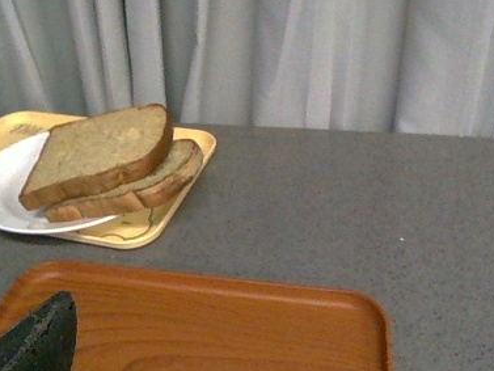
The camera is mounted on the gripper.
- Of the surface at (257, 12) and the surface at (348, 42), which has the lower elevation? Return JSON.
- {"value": "surface at (348, 42)"}
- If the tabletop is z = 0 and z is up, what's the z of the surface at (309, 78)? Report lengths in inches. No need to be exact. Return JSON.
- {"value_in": 3}
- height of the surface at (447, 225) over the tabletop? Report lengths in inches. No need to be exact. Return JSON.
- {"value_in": 0}
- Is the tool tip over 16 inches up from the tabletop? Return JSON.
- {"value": false}
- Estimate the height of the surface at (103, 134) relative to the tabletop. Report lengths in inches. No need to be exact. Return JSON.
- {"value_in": 3}
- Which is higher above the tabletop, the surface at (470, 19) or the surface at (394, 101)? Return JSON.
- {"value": "surface at (470, 19)"}
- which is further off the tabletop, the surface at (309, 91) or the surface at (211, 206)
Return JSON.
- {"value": "surface at (309, 91)"}
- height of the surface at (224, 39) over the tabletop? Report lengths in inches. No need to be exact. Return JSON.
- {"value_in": 5}
